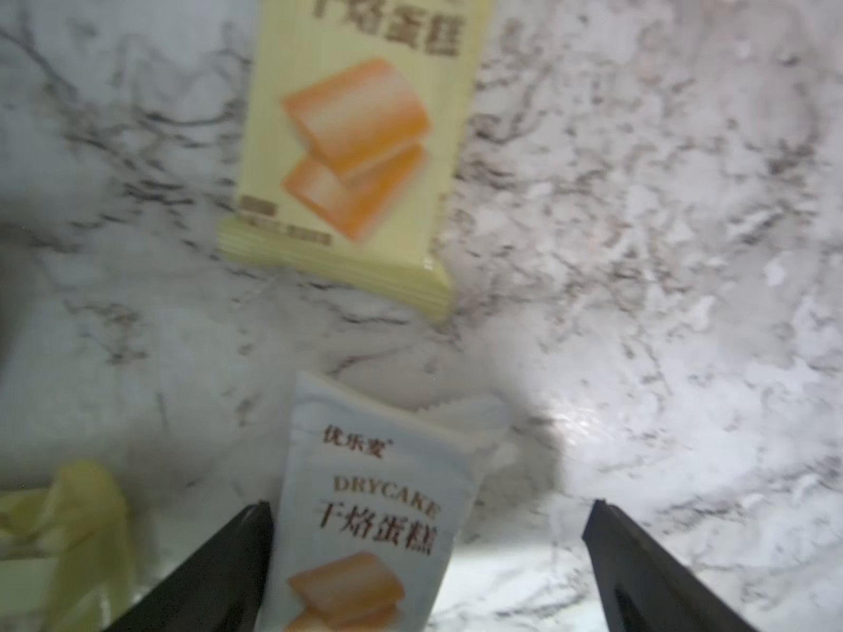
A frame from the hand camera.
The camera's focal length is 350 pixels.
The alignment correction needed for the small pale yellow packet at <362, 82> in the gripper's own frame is 0.01 m left and 0.10 m up.
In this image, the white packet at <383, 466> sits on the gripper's left.
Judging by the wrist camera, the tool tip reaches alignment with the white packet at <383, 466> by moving up.
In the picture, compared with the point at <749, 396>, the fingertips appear lower.
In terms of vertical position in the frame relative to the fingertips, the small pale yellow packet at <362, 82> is further up.
